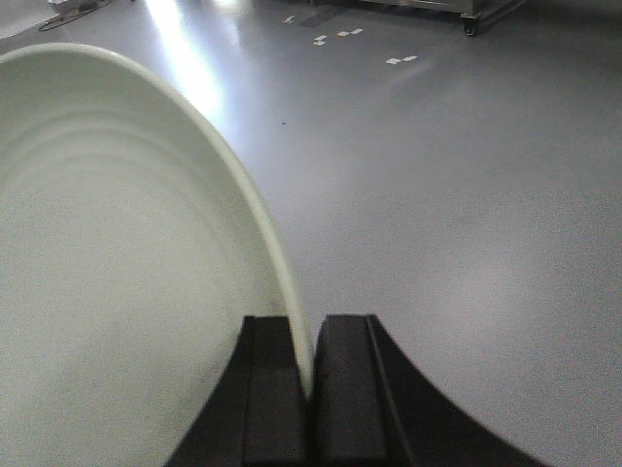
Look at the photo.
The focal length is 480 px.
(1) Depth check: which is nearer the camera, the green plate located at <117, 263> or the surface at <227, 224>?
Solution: The surface at <227, 224>.
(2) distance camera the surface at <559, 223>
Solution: Around 138.9cm.
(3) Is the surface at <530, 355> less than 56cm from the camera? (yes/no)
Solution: No.
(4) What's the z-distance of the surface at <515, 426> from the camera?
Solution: Around 100.5cm.
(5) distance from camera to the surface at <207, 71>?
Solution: Around 297.7cm.
